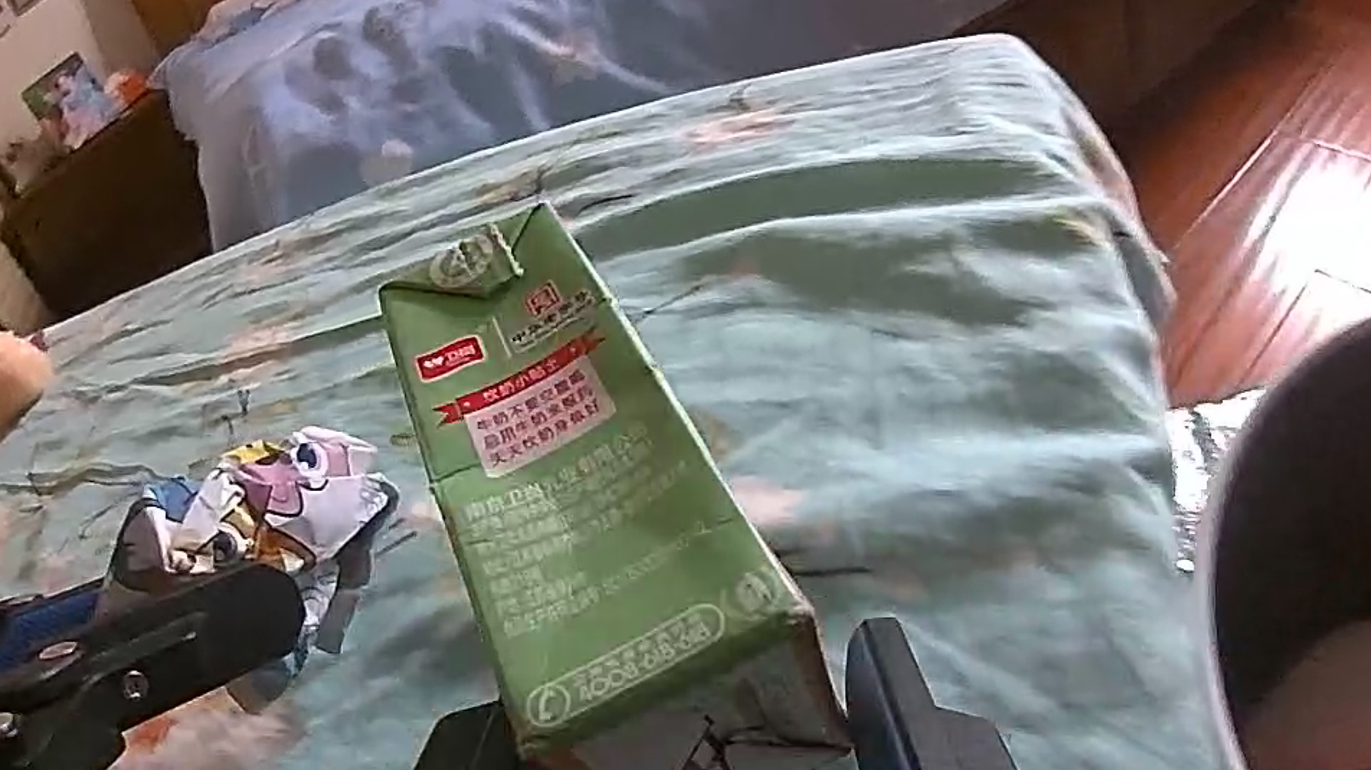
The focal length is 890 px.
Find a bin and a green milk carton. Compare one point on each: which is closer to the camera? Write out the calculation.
Bin: at (1338, 429), depth ≈ 19.3 cm
Green milk carton: at (582, 487), depth ≈ 10.3 cm
Compare the depths: 10.3 < 19.3
Closer to the camera: green milk carton
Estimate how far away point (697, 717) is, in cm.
8.9
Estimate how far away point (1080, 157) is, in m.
0.268
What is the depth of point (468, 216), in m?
0.381
